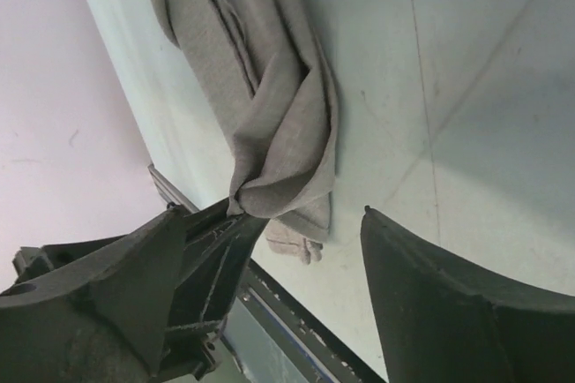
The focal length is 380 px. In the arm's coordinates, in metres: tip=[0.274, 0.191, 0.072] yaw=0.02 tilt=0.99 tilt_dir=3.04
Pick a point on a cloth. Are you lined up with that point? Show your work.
Cloth: at (227, 1)
Spot straight below the gripper: (386, 155)
Offset right in the image ≈ -0.130 m
Offset up in the image ≈ 0.029 m
Image right, in the arm's axes = (cos(yaw), sin(yaw)) = (cos(0.02), sin(0.02)) = (1.000, 0.020)
Image up, in the arm's axes = (-sin(yaw), cos(yaw)) = (-0.020, 1.000)
Move = offset right × image right + offset up × image up = -0.130 × (1.000, 0.020) + 0.029 × (-0.020, 1.000) = (-0.131, 0.026) m
Target = tip + move = (0.274, 0.191) + (-0.131, 0.026) = (0.143, 0.217) m
Length of the move = √((-0.131)² + 0.026²) = 0.134 m
Lined up (within 0.02 m)? 0.134 ≥ 0.02, so no
